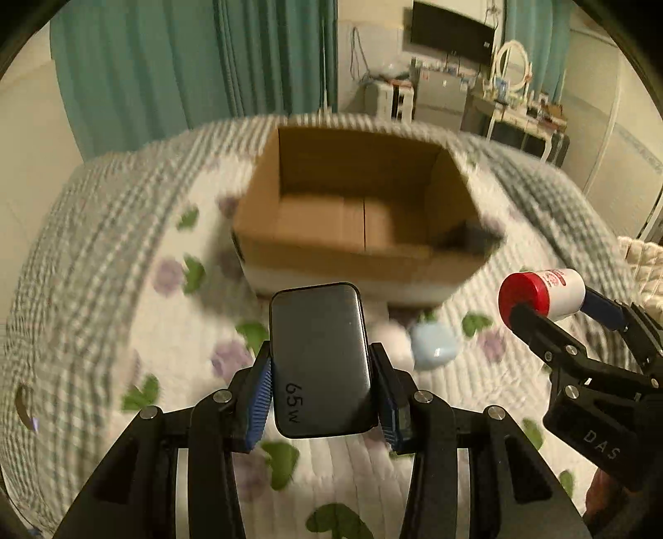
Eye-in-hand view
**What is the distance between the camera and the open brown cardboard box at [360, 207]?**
13.5 inches

